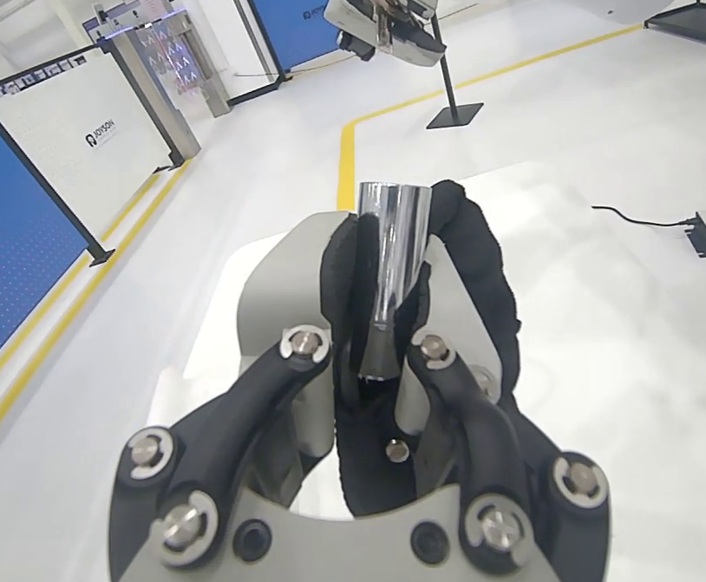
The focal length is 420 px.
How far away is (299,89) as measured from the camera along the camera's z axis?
4457 millimetres

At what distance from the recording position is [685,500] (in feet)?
0.993

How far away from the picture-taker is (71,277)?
262.3 cm

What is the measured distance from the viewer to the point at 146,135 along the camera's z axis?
11.186 ft

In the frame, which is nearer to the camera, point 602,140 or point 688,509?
point 688,509

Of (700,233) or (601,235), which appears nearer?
(601,235)

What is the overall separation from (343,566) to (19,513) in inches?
71.61

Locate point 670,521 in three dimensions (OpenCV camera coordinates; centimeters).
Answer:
(22.6, 16.4, 29.8)

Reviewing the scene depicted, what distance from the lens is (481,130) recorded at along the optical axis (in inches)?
88.07

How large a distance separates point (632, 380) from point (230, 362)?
44.9 cm

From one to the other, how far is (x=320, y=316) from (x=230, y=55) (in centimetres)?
543.0

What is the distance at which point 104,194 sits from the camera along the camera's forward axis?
9.401 feet

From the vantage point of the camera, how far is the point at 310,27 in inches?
181.63

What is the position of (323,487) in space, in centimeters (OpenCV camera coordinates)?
(-2.8, 18.5, 40.5)

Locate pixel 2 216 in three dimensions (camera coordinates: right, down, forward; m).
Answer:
(-1.864, -0.387, 2.067)

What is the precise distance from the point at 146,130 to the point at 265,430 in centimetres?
404.2

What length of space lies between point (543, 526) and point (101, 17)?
19.619 ft

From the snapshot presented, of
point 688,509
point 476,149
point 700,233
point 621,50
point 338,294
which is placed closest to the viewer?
point 338,294

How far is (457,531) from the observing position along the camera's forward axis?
0.211 feet

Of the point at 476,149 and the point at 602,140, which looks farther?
the point at 476,149

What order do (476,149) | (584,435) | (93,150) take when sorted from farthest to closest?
(93,150) → (476,149) → (584,435)

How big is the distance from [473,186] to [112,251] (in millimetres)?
2746

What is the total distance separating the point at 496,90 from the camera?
2581 mm
